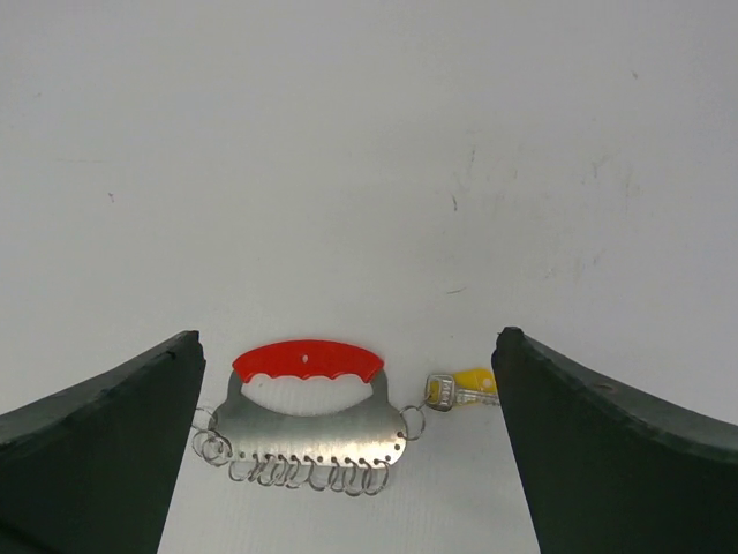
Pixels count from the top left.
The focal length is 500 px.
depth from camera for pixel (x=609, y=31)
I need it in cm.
40.0 centimetres
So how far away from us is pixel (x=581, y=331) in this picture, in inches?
13.5 inches
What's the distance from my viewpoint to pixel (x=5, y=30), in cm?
57.6 centimetres
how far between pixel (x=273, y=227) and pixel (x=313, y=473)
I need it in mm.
198 millimetres
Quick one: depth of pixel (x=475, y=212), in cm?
38.4 centimetres
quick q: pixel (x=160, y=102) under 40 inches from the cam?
Yes
